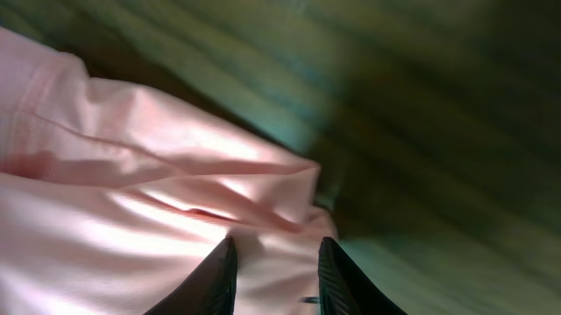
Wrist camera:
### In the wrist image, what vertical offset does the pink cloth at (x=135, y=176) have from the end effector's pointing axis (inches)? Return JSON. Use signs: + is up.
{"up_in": 0.8}

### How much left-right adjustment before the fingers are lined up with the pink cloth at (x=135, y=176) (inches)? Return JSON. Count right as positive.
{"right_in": -2.1}

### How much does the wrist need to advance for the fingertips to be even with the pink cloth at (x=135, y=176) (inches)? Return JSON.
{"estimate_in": 0.8}

